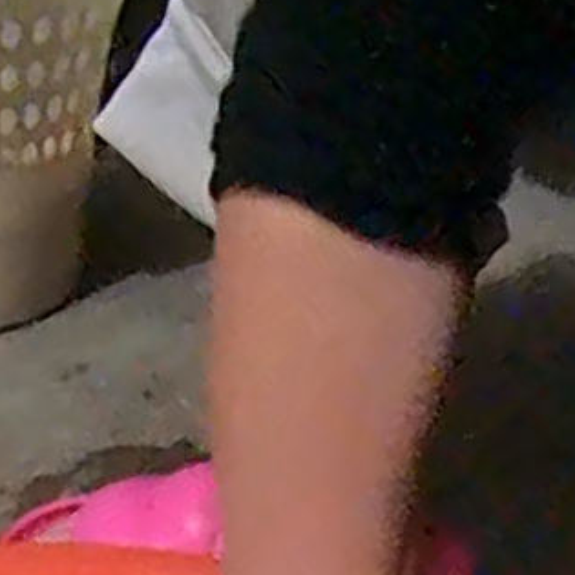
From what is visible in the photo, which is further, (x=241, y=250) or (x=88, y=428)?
(x=88, y=428)

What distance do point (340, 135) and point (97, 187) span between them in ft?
1.577

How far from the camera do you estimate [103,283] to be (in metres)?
0.871

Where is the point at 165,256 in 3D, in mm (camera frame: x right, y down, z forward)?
(-97, -25, 901)

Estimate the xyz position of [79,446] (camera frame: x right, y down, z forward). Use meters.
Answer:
(-0.134, 0.103, 0.727)

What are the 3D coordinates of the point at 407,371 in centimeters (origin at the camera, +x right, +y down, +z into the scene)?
(3.9, 2.8, 38.1)

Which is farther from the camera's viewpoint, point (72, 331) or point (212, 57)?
point (72, 331)

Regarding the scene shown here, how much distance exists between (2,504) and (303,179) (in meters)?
0.393

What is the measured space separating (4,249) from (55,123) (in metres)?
0.106

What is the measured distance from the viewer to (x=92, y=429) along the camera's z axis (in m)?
0.750

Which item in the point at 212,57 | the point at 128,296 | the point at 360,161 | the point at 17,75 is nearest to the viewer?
the point at 360,161

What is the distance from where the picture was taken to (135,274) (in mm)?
880

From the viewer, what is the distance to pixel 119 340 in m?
0.814

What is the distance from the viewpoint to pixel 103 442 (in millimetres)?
743

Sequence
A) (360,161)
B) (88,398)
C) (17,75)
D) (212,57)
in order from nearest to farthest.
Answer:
1. (360,161)
2. (212,57)
3. (17,75)
4. (88,398)

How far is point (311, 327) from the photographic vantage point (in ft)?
1.218

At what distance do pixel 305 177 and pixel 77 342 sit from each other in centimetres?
47.5

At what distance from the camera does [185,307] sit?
841 mm

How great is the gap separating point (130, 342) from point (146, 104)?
1.137 ft

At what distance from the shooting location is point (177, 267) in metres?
0.899

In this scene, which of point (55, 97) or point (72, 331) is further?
point (72, 331)

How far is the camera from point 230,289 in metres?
0.378

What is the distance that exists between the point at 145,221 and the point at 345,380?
0.515m
